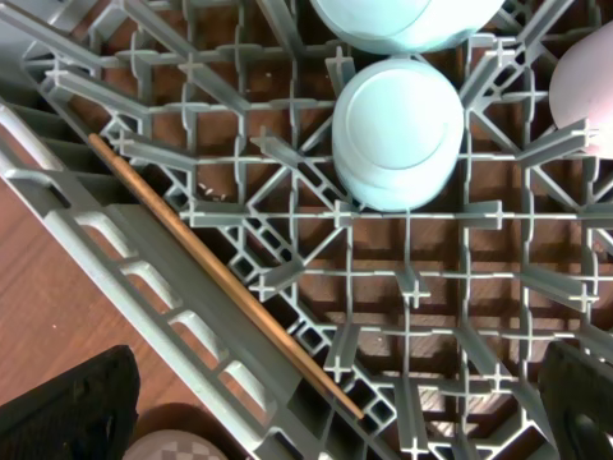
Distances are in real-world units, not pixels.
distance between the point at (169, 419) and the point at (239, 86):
25.2 cm
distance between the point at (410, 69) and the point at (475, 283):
16.1 cm
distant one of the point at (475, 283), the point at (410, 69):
the point at (475, 283)
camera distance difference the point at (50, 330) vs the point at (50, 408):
26.8 cm
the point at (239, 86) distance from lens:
28.6 cm
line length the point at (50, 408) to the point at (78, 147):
26.8 cm
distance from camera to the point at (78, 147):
29.4 cm
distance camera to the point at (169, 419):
32.0 cm
